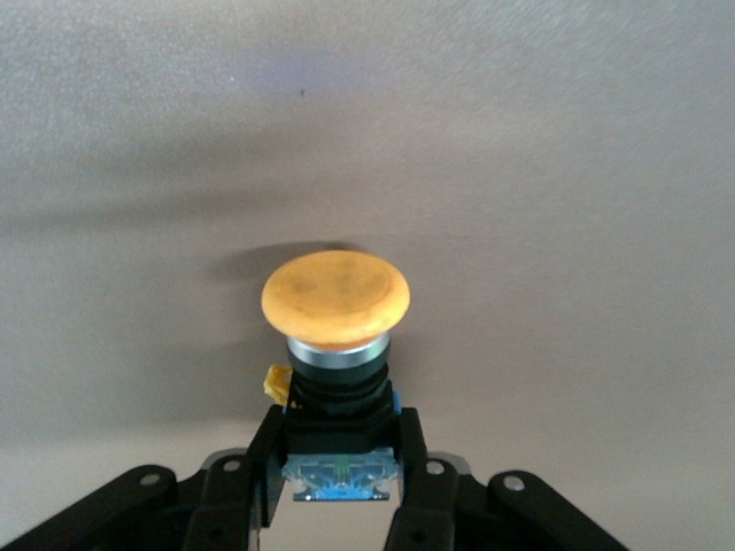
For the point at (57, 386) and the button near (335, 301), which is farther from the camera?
The point at (57, 386)
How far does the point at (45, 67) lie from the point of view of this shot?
About 11.1 cm
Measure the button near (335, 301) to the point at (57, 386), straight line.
About 12.2 cm
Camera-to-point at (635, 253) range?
About 15.1 cm
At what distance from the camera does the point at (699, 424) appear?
About 19.7 cm
